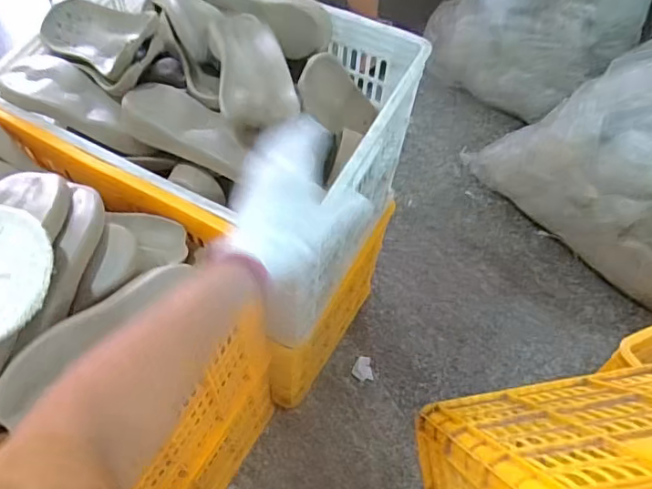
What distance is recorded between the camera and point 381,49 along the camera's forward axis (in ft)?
3.357

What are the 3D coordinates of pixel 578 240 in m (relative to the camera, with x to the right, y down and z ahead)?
(0.719, -0.001, 1.664)

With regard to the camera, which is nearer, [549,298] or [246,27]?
[246,27]

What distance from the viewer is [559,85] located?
1.928 meters

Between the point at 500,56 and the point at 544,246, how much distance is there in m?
0.685

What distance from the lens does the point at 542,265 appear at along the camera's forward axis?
1.711 m

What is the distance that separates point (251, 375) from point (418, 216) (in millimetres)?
976

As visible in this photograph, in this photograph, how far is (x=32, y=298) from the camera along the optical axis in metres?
0.545

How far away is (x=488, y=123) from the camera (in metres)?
2.093

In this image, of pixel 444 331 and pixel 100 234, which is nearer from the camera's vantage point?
pixel 100 234

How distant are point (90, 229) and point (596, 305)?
1.507 metres

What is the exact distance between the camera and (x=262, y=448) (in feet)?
4.441

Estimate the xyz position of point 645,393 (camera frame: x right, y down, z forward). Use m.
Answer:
(0.452, 0.220, 0.814)

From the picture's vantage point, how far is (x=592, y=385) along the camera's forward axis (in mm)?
899

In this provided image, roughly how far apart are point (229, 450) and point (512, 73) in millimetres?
1552

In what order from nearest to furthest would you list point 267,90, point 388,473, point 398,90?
point 267,90, point 398,90, point 388,473

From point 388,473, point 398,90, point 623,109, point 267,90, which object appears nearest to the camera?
point 267,90

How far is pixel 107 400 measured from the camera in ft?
1.030

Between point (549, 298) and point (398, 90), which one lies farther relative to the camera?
point (549, 298)

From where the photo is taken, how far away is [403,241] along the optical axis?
176.5 centimetres

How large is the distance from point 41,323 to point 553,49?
1808 millimetres

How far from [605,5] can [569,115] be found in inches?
16.87

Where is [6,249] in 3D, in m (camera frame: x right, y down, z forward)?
(-0.378, 0.005, 0.584)
